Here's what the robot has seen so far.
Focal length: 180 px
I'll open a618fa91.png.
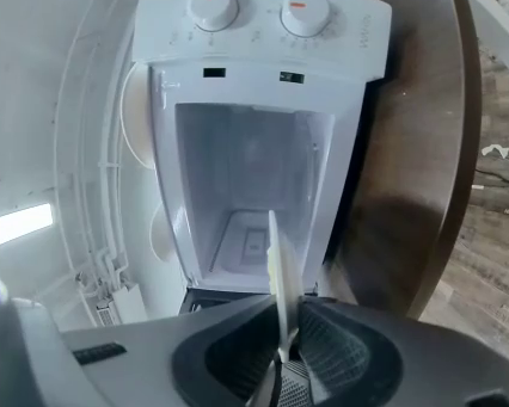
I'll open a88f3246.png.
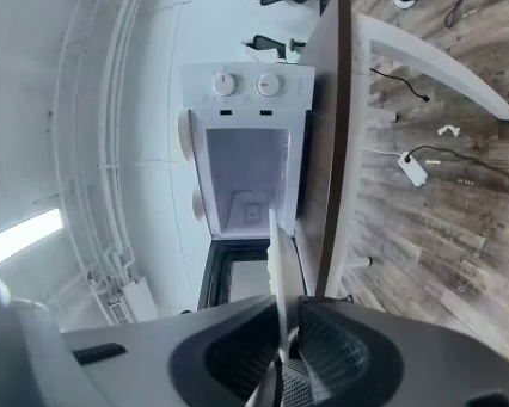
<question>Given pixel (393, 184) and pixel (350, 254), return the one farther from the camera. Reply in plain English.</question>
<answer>Pixel (350, 254) is further.</answer>
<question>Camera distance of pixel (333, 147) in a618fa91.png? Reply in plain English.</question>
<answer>Maybe 7.3in.</answer>
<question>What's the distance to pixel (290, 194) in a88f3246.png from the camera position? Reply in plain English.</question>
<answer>Maybe 17.0in.</answer>
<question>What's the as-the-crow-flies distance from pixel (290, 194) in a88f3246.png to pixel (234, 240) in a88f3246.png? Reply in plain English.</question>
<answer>The distance is about 7.7in.</answer>
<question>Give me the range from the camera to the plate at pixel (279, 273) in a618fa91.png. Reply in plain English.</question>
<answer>The depth is 4.1in.</answer>
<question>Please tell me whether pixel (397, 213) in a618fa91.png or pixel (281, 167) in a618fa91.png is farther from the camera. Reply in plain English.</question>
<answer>That would be pixel (281, 167) in a618fa91.png.</answer>
